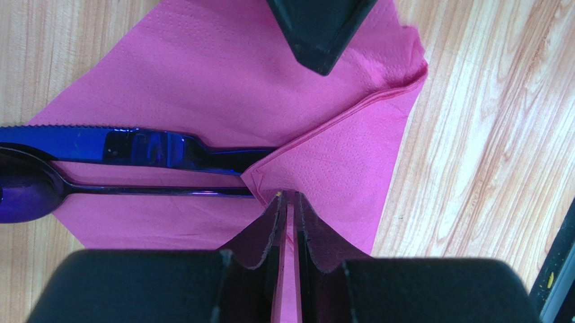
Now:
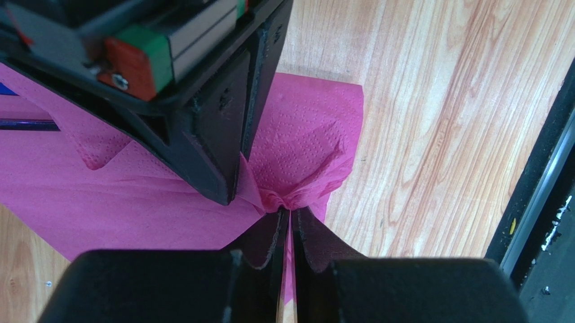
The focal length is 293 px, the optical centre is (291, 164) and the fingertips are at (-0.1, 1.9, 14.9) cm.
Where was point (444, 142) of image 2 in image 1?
[478, 202]
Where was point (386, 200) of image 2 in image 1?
[421, 254]
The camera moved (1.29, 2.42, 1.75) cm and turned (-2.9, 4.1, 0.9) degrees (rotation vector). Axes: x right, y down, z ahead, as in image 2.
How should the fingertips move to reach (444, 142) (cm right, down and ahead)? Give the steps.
Same point in image 1: (478, 202)
Lens distortion: small
Without the rotation = (478, 202) rotated by (2.9, -4.1, -0.9) degrees = (449, 183)
Shift in y = 183 - 142 = 41 px
Pixels from centre = 183 - 164 = 19 px
Depth = (focal length × move down - pixels from centre × move ahead) / shift = (293 × 2.42 - 19 × 1.75) / 41 = (709.06 - 33.25) / 41 = 675.81 / 41 = 16.5 cm
Right of the camera = (x - centre x) × depth / focal length = (444 - 291) × 16.5 / 293 = 8.6 cm
Down from the camera = (y - centre y) × depth / focal length = (142 - 164) × 16.5 / 293 = -1.2 cm
Offset = (right, down, depth) - fingertips = (8.6, -1.2, 16.5) - (-0.1, 1.9, 14.9) = (8.7, -3.1, 1.6) cm
Between the fingers? no
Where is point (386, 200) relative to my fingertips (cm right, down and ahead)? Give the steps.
Same point in image 1: (421, 254)
Lens distortion: small
Without the rotation = (421, 254) rotated by (2.9, -4.1, -0.9) degrees = (396, 234)
Shift in y = 234 - 200 = 34 px
Pixels from centre = 234 - 164 = 70 px
Depth = (focal length × move down - pixels from centre × move ahead) / shift = (293 × 2.42 - 70 × 1.75) / 34 = (709.06 - 122.5) / 34 = 586.56 / 34 = 17.3 cm
Right of the camera = (x - centre x) × depth / focal length = (386 - 291) × 17.3 / 293 = 5.6 cm
Down from the camera = (y - centre y) × depth / focal length = (200 - 164) × 17.3 / 293 = 2.1 cm
Offset = (right, down, depth) - fingertips = (5.6, 2.1, 17.3) - (-0.1, 1.9, 14.9) = (5.7, 0.2, 2.4) cm
Between the fingers? no
